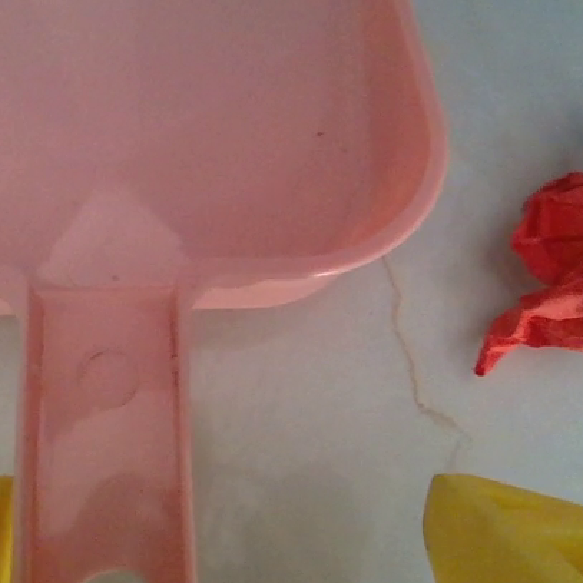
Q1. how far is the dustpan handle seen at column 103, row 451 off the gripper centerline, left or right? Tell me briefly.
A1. Looks like 2.0 centimeters to the left.

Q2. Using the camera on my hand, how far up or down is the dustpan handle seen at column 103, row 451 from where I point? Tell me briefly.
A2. Moving 1.1 centimeters up aligns it.

